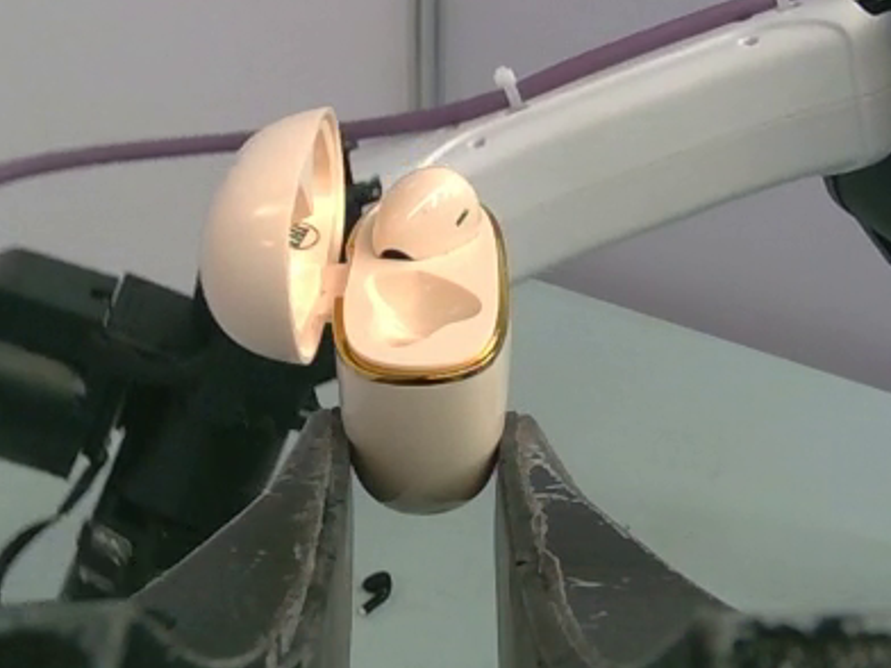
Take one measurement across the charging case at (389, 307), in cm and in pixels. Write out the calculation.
True span ≈ 5.0 cm
Edge pixels: (244, 146), (501, 432)
Span in pixels = √((501 − 244)² + (432 − 146)²) = 385 px
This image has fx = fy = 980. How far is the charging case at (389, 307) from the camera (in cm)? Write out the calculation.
Distance from the camera = focal length × true span / span in pixels = 980 × 5.0 / 385 = 12.7 cm
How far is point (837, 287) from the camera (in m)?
0.886
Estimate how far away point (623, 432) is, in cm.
75.6
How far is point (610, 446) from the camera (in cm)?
74.3
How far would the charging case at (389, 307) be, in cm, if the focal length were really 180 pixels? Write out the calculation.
Distance from the camera = focal length × true span / span in pixels = 180 × 5.0 / 385 = 2.3 cm
